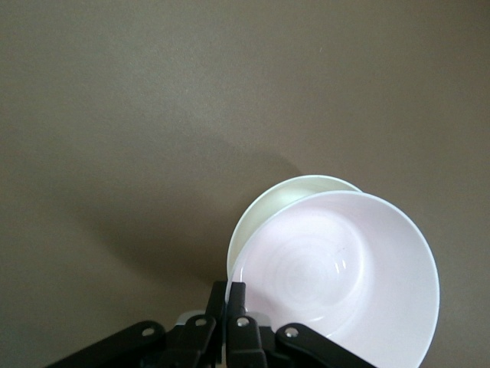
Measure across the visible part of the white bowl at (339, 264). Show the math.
True span: about 11.2 cm
Opposite edges: (251, 237), (439, 304)
Span in the image = sqrt((439 - 251)^2 + (304 - 237)^2) = 200 px
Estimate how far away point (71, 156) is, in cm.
20.7
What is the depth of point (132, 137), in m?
0.21
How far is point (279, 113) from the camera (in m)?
0.23
